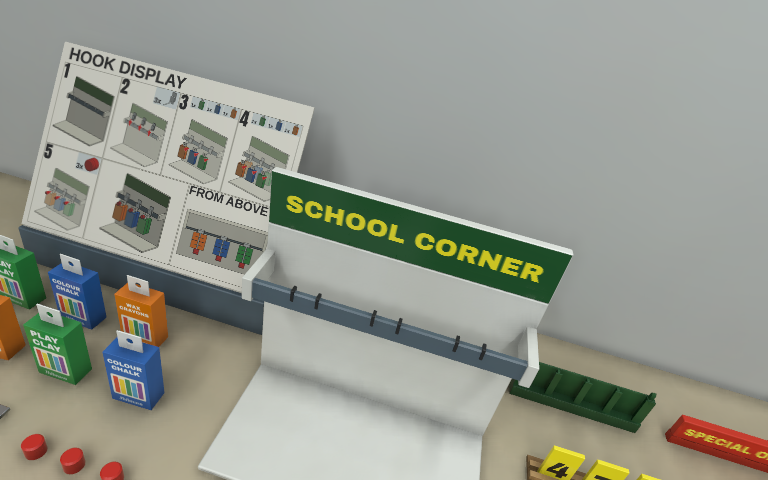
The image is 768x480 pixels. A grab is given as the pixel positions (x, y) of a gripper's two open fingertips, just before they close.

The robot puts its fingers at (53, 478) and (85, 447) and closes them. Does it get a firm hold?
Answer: Yes

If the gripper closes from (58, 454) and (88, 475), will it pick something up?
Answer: Yes

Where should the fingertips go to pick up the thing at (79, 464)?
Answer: [[52, 474], [95, 454]]

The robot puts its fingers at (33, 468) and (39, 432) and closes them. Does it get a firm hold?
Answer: Yes

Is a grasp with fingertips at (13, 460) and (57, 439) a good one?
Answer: Yes

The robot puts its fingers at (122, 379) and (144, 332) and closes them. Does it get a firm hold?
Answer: Yes

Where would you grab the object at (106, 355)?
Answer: [[99, 341], [163, 363]]

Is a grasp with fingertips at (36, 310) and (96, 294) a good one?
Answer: No

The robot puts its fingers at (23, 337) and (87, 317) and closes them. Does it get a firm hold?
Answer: Yes

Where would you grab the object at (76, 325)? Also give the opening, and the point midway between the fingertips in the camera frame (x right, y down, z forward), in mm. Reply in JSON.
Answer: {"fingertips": [[25, 339], [80, 315]], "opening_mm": 62, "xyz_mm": [-417, 110, 591]}

